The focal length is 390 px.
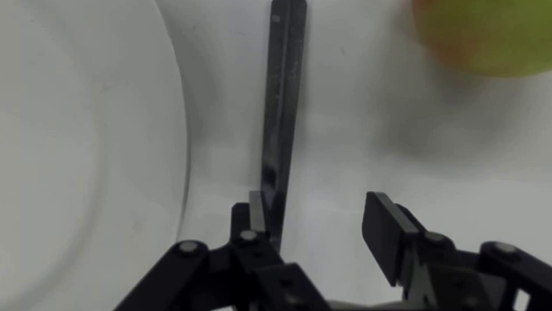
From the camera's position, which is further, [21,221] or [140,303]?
[21,221]

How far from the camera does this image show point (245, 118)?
0.177 meters

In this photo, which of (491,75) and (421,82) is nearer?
(491,75)

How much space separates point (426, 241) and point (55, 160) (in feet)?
0.511

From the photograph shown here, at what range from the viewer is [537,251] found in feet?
0.582

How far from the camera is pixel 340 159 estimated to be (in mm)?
177

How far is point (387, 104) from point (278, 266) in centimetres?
10.3

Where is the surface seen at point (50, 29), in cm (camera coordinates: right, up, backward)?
(-10.1, 5.7, -16.6)

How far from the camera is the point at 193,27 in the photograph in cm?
17.5

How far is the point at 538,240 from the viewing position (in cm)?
17.7

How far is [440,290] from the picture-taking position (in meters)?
0.093

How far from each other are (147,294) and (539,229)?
0.168 meters

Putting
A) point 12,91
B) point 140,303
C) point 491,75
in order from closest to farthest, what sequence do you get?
point 140,303
point 491,75
point 12,91

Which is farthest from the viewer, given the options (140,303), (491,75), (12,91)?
(12,91)

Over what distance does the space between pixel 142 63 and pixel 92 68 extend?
27 mm

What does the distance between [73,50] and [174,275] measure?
120mm

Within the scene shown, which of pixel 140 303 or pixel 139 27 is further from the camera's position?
pixel 139 27

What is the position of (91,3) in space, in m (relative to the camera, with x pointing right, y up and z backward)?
(-0.076, 0.063, -0.156)

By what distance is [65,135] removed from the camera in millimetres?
168

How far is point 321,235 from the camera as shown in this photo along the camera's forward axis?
0.178 metres

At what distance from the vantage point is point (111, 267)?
16.0cm

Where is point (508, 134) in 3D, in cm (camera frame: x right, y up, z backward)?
(9.9, 0.9, -17.6)
